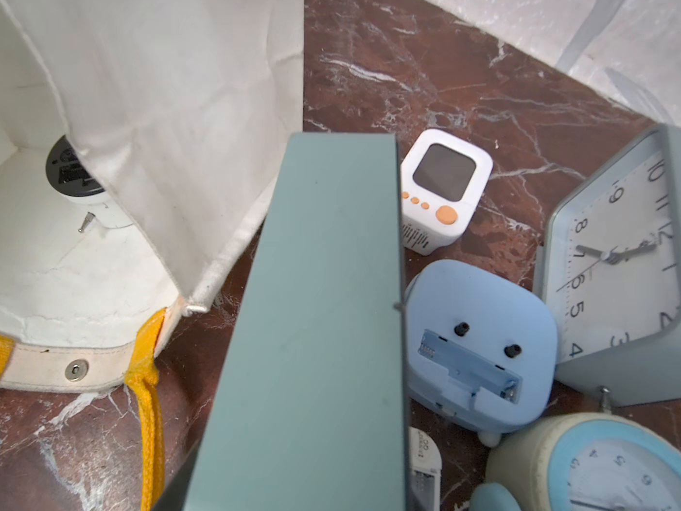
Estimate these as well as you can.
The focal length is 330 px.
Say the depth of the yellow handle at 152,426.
approximately 16.6 cm
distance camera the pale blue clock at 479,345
approximately 21.7 cm
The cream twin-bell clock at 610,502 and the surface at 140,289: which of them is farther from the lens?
the surface at 140,289
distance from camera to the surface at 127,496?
approximately 17.7 cm
